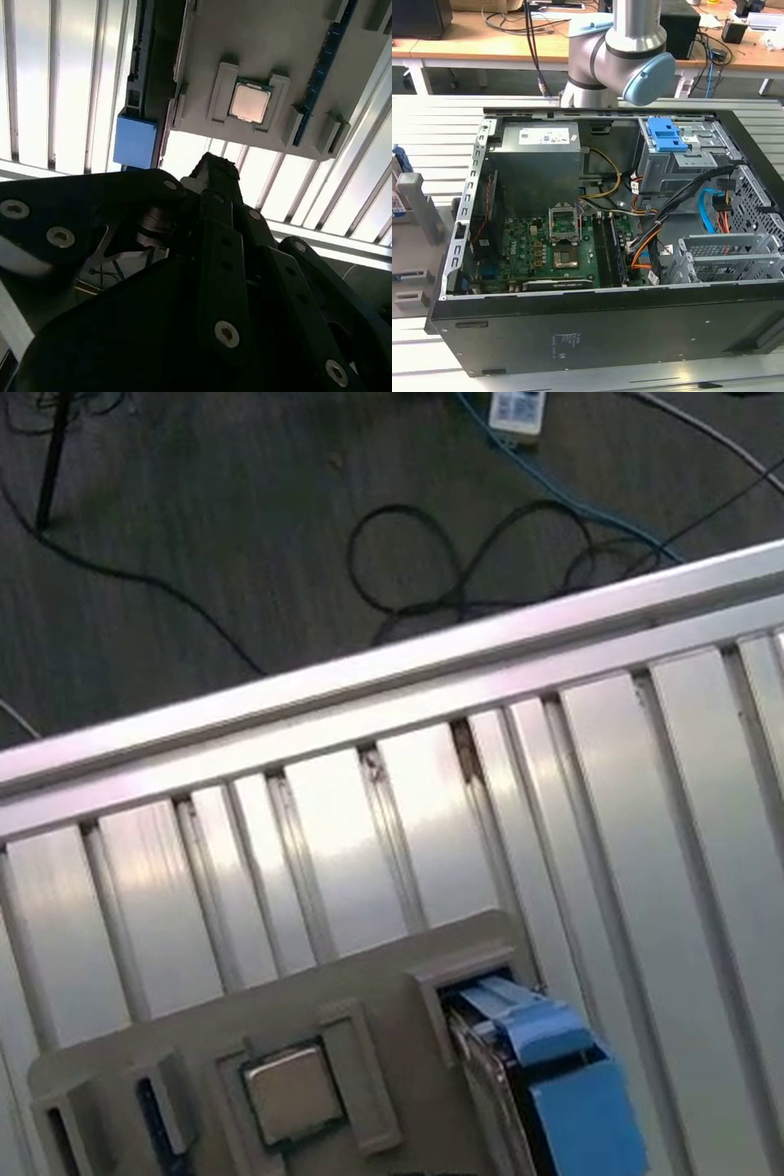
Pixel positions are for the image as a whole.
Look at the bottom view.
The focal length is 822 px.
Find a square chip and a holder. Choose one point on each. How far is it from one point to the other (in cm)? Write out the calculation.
Square chip: at (289, 1096), depth ≈ 32.0 cm
Holder: at (166, 1061), depth ≈ 31.8 cm
Offset in the image plane ≈ 5.0 cm
Depth offset = 32.0 − 31.8 = 0.2 cm
Distance = √(offset in the image plane² + depth offset²) = √(5.0² + 0.2²) = 5.0 cm
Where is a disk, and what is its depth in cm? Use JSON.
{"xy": [566, 1096], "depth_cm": 18.1}
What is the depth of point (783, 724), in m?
0.346
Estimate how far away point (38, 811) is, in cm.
33.9
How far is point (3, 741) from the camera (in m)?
1.184
